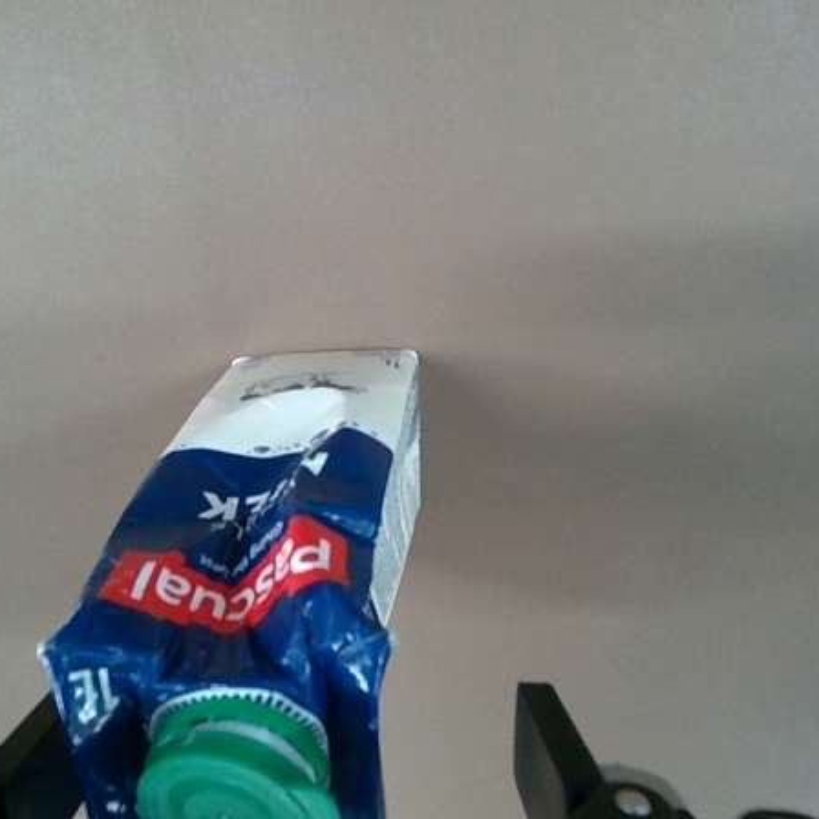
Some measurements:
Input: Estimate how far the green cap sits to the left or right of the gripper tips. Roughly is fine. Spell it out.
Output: One centimetre to the left
